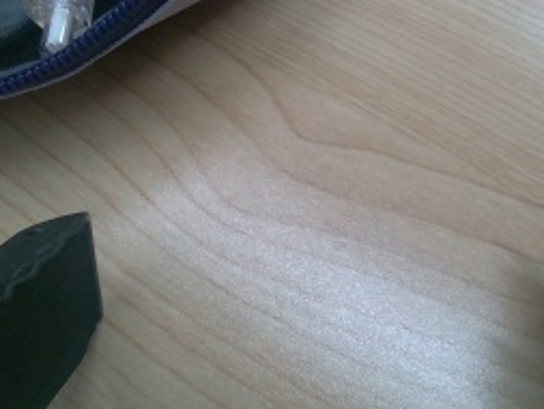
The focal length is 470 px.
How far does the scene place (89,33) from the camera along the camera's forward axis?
0.309ft

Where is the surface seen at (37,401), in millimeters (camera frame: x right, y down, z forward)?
(-32, 27, 64)

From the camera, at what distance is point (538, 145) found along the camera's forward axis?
0.113m

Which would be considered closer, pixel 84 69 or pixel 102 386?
pixel 102 386

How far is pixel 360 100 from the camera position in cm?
12.1

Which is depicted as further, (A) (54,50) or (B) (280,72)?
(B) (280,72)

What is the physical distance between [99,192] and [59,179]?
0.036 feet

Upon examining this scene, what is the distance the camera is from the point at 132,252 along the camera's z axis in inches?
4.08

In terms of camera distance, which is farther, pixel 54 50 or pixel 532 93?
pixel 532 93

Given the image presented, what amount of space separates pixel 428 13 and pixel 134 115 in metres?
0.088

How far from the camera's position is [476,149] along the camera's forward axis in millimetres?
113

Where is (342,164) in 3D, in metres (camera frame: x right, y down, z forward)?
(0.017, -0.010, 0.112)

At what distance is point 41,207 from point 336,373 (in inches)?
2.98

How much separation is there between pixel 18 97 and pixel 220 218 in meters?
0.066

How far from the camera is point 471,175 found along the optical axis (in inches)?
4.33

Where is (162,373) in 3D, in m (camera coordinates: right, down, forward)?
(-0.021, 0.033, 0.092)

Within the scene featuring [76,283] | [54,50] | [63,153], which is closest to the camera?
[76,283]

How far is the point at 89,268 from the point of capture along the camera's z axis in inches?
3.09

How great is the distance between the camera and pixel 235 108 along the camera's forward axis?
120 millimetres

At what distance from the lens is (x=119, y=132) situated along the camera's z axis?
11.8 cm

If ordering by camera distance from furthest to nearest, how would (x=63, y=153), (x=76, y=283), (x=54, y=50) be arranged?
(x=63, y=153), (x=54, y=50), (x=76, y=283)

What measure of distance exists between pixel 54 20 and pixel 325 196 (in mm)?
69

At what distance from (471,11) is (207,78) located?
79mm
